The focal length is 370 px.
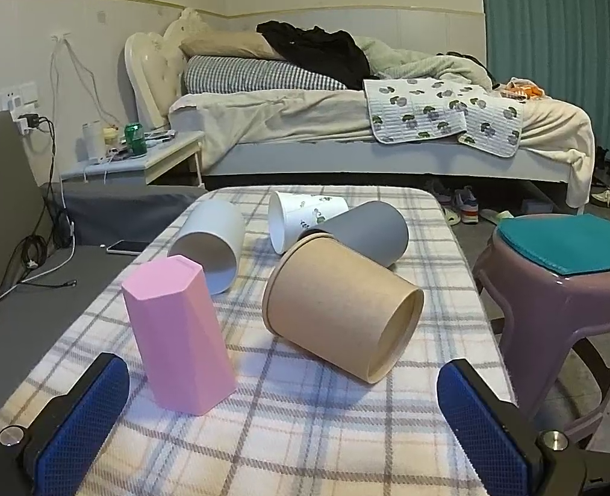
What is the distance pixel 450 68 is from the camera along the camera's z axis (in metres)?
1.602

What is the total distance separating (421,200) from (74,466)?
22.20 inches

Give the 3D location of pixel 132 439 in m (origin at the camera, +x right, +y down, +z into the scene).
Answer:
(-0.115, 0.130, 0.209)

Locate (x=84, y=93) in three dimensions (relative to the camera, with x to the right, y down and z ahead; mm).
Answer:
(-861, -613, 1183)

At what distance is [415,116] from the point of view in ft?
4.594

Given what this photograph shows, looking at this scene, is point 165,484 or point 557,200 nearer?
point 165,484

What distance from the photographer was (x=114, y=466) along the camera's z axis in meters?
0.187

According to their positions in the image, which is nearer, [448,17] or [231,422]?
[231,422]

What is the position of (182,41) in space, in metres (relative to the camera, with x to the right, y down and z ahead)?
(-0.657, -1.133, 1.731)

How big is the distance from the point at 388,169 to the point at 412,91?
0.356 m

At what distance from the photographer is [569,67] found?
7.724ft

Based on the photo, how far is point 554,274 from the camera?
441 mm

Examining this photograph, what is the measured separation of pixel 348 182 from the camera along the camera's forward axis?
161.2 cm

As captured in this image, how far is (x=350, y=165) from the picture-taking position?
1.520 metres

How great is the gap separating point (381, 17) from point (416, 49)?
0.371 metres

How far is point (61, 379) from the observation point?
251 mm

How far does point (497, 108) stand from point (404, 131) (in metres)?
0.433

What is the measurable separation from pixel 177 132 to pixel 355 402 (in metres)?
1.453

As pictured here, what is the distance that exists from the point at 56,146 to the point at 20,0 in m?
0.577

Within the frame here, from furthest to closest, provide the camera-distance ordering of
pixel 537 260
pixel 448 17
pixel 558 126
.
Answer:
pixel 448 17
pixel 558 126
pixel 537 260

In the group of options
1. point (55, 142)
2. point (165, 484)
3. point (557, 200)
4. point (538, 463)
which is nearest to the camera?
point (538, 463)

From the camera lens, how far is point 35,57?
899 millimetres
